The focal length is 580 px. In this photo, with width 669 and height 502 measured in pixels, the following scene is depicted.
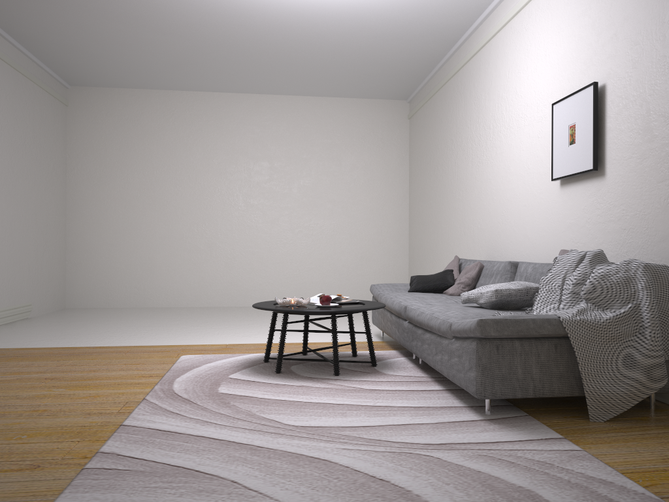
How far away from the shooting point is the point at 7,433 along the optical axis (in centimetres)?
257

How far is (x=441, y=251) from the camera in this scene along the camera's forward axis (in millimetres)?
7342

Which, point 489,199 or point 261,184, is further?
point 261,184

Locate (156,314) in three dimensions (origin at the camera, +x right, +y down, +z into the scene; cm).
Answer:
(-262, 82, 755)

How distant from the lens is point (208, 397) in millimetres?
3165

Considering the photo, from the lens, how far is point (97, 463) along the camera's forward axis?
2175 mm

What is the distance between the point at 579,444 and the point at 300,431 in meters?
1.20

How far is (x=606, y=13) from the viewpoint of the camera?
372 cm

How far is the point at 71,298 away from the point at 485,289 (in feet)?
22.4

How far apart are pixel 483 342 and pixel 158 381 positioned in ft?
6.75

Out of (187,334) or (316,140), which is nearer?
(187,334)

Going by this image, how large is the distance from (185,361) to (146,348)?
32.3 inches

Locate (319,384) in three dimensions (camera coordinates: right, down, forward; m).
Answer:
(-0.23, 0.80, 3.49)

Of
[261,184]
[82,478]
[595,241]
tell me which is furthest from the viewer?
[261,184]

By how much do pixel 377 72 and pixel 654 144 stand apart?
16.4ft

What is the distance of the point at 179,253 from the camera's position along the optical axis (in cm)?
860

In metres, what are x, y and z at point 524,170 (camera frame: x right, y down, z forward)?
(1.42, -0.69, 4.92)

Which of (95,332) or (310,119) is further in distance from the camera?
(310,119)

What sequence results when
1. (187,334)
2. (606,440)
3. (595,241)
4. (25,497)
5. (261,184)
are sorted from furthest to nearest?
1. (261,184)
2. (187,334)
3. (595,241)
4. (606,440)
5. (25,497)

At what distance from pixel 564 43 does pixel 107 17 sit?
14.7ft

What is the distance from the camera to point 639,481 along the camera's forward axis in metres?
2.05

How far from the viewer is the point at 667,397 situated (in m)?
3.10

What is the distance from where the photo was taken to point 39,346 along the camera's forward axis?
497 cm
